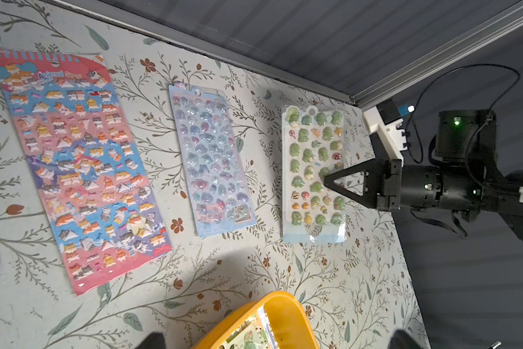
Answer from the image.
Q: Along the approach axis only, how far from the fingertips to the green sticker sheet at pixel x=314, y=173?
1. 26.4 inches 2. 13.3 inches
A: 2. 13.3 inches
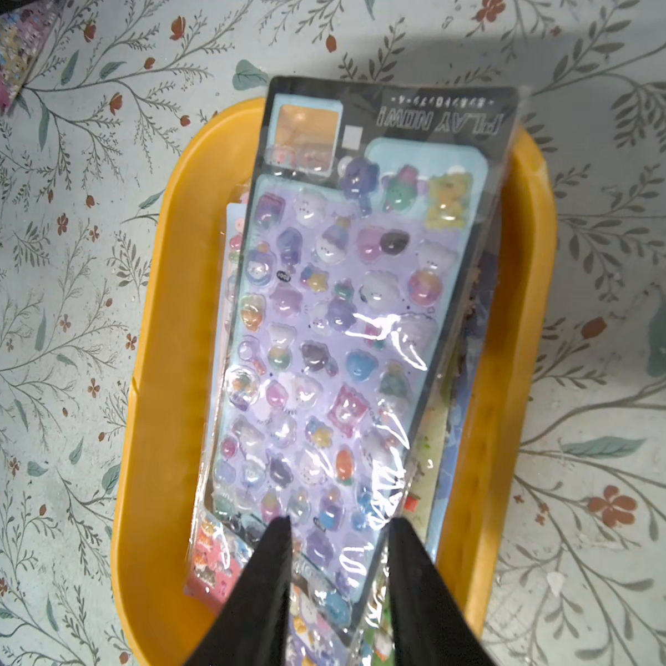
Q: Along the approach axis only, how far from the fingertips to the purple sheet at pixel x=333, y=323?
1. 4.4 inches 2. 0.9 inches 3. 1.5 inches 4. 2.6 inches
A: 4. 2.6 inches
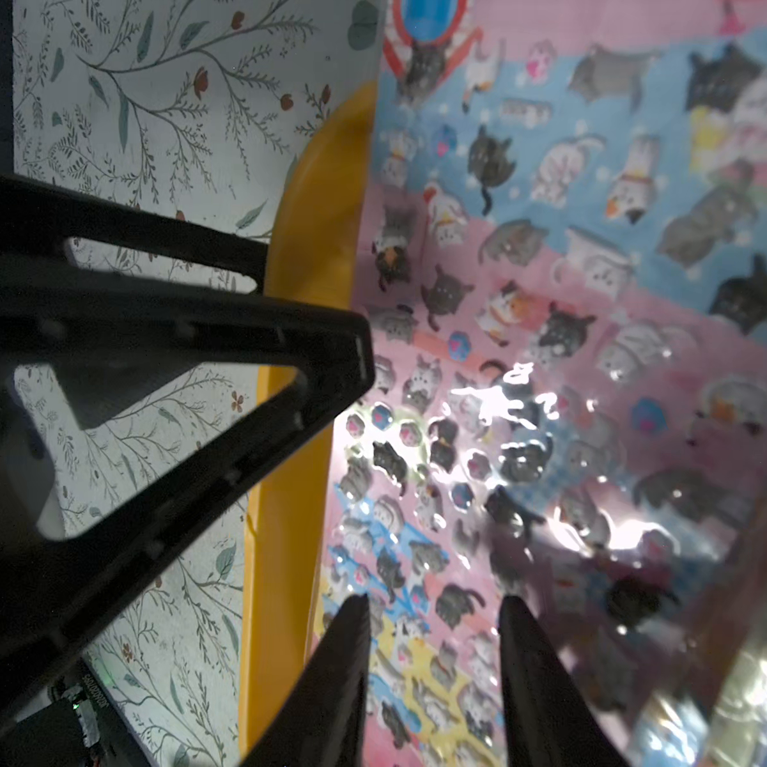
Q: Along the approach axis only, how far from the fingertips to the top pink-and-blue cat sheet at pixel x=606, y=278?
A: 0.5 inches
